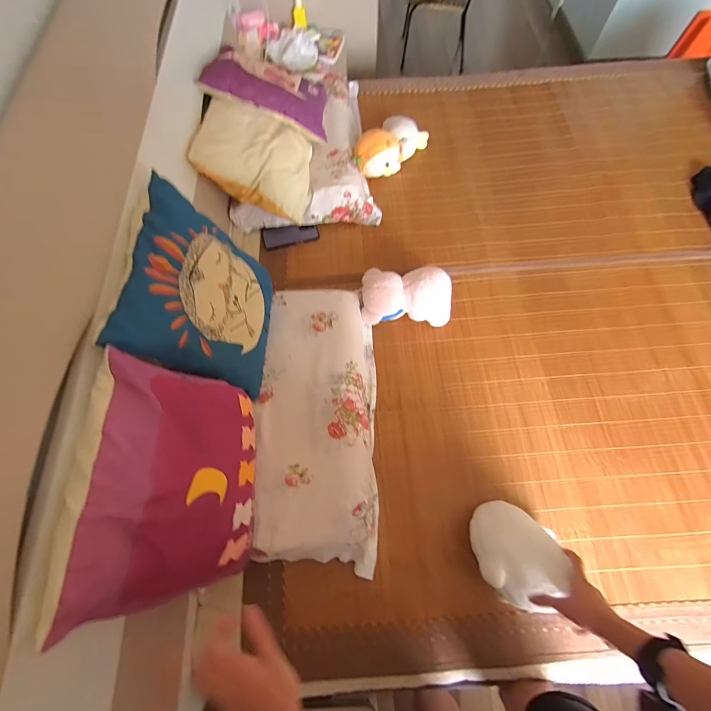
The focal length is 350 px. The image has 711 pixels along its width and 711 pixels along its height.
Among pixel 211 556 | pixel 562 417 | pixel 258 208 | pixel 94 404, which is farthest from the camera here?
pixel 258 208

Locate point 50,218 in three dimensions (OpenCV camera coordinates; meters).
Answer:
(-0.383, -0.172, 0.440)

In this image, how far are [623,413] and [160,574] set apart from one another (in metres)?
0.962

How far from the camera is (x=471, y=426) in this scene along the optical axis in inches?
32.71

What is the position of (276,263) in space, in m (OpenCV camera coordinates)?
(-0.228, -0.267, 1.013)

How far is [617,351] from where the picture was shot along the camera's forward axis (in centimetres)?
85.6

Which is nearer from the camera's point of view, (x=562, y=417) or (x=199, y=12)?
(x=562, y=417)

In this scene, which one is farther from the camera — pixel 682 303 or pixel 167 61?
pixel 682 303

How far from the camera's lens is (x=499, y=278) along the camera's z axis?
97.6cm

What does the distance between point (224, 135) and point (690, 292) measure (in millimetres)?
1240

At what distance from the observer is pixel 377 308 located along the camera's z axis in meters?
0.875

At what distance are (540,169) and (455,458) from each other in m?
0.963

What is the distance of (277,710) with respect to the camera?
372mm

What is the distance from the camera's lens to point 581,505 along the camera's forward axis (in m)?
0.756

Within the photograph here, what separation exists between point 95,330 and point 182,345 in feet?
0.381

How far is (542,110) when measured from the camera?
1275mm

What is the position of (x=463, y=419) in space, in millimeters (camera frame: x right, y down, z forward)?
(257, 153, 836)

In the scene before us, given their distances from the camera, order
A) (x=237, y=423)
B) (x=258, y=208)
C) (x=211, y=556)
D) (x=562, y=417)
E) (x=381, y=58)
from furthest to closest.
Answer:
(x=381, y=58) > (x=258, y=208) > (x=562, y=417) > (x=237, y=423) > (x=211, y=556)

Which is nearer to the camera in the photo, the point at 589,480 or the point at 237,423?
the point at 237,423

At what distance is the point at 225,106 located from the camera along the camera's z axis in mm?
906

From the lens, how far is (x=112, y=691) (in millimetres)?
496

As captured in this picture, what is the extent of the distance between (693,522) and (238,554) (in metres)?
0.899

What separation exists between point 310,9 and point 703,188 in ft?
5.518
